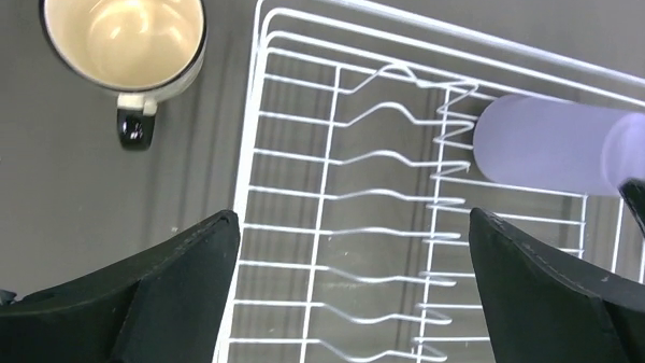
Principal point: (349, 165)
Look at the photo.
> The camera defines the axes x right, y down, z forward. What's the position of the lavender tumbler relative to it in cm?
(15.1, -1.7, 32.9)
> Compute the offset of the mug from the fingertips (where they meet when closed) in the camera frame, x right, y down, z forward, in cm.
(-16.7, -13.2, 15.6)
